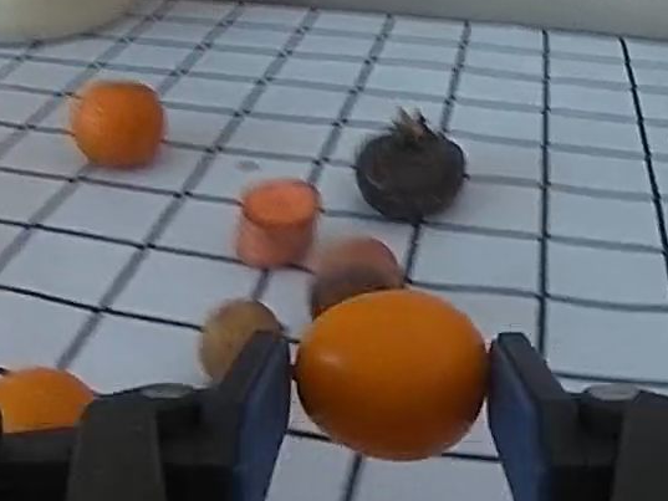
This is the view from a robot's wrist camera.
Prompt: Suppose the camera were aimed squarely at the orange fruit at [387, 368]. Which way, left or right, should it pan to center the small orange at [117, 122]?
[a] right
[b] left
Response: [b]

Prompt: If the image were mirrored left-to-right, which side would the small orange at [117, 122] be on relative to the orange fruit at [387, 368], right or left?
[a] right
[b] left
Response: [a]

Prompt: To make 'the dark round fruit at [408, 172] is ___ the camera than the orange fruit at [387, 368]' true, which would you put in the blank, closer to or farther from?
[a] farther from
[b] closer to
Response: [a]

